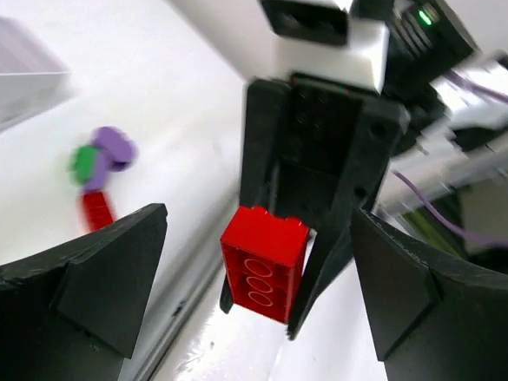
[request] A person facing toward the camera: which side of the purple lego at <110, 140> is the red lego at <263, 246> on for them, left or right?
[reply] left
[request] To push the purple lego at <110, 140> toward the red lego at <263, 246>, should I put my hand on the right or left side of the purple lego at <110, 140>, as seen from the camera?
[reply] left
